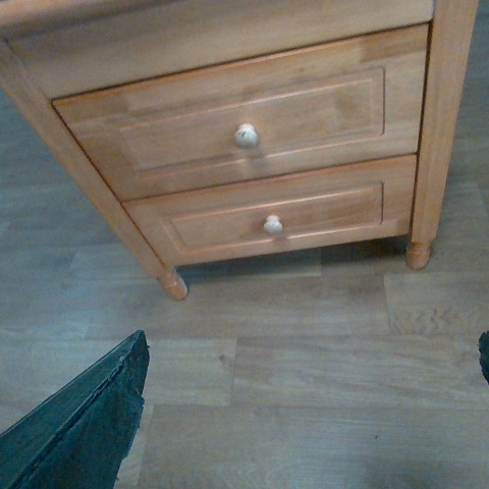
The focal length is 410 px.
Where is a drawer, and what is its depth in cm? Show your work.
Position in the image: (361, 201)
Endpoints: (142, 232), (412, 194)
Span in the image = sqrt((412 - 142)**2 + (232 - 194)**2) = 273 px
Real span ~ 36.6 cm
Depth = focal length * real span / span in the image = 410 * 36.6 / 273 = 55.0 cm
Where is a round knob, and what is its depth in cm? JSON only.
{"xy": [246, 138], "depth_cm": 42.1}
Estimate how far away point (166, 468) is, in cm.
55.5
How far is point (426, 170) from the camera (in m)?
0.483
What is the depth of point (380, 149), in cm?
45.7
